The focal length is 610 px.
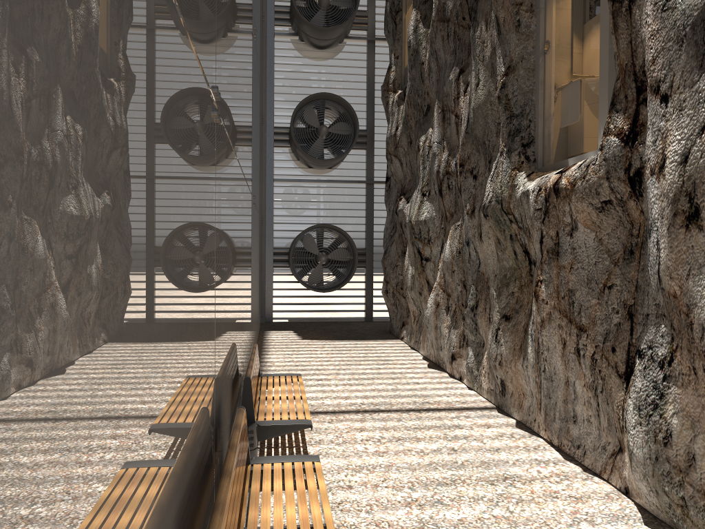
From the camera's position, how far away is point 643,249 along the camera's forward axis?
4.41 m

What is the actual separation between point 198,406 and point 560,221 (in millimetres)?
3771

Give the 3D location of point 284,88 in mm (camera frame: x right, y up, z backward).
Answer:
(-1723, 4469, -15511)

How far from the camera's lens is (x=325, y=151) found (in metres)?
15.7

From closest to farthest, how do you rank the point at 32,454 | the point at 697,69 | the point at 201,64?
the point at 32,454 < the point at 201,64 < the point at 697,69

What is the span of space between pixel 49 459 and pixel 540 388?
17.8ft

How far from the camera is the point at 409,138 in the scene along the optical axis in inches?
459

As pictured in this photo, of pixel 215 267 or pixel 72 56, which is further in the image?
pixel 215 267

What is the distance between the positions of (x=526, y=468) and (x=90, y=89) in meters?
4.80

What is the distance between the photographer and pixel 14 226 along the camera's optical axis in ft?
2.43

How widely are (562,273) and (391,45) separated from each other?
992cm

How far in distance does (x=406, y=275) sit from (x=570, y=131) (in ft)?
18.4

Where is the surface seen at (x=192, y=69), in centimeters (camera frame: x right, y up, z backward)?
(-61, 74, -231)

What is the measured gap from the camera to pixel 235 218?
4.83 meters

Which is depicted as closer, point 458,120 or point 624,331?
point 624,331

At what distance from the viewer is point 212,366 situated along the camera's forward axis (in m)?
3.12

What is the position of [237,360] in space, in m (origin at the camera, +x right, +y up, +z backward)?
(-0.98, -0.82, -5.20)

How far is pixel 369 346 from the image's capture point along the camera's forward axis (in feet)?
38.0

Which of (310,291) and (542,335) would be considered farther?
(310,291)

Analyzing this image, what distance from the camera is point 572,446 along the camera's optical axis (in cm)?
526

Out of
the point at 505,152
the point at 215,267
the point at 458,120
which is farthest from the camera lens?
the point at 458,120

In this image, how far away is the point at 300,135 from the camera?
49.9 feet

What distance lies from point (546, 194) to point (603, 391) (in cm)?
176
